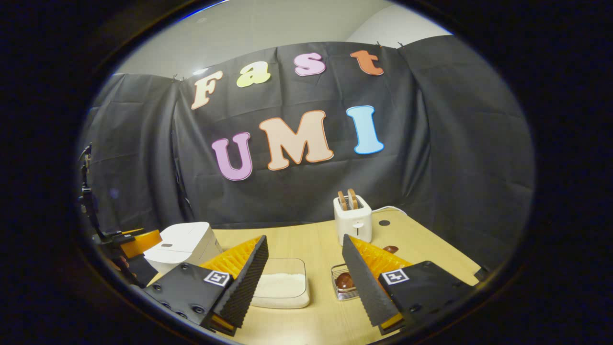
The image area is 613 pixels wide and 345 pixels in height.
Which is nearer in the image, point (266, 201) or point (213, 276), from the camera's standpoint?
point (213, 276)

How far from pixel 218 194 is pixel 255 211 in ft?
0.817

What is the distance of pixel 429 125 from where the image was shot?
0.649 metres

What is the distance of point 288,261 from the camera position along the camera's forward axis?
39.7 centimetres

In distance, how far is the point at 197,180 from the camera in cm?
73.4

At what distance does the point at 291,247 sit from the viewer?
1.811 ft

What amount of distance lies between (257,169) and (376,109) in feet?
2.517

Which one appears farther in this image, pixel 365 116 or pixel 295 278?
pixel 365 116

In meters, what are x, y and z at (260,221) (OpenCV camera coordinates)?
(-0.264, 0.301, 0.838)

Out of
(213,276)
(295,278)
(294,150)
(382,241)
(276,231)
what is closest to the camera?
(213,276)

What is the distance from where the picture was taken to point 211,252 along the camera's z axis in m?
0.358

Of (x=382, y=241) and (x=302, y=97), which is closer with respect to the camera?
(x=382, y=241)

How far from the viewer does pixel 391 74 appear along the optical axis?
2.219 ft

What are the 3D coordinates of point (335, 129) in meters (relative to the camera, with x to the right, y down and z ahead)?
(0.162, -0.283, 0.761)

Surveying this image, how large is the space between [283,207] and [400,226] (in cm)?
60.8

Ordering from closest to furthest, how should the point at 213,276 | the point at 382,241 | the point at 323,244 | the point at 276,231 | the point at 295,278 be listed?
1. the point at 213,276
2. the point at 295,278
3. the point at 382,241
4. the point at 323,244
5. the point at 276,231

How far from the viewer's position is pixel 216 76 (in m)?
0.629

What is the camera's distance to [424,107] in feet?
2.099

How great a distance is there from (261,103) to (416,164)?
3.156 feet

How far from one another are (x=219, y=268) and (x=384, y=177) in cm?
82.1

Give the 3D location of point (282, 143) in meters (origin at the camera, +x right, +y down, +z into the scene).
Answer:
(-0.119, -0.198, 0.777)

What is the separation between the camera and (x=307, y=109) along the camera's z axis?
2.475ft

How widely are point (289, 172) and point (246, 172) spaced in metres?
0.234
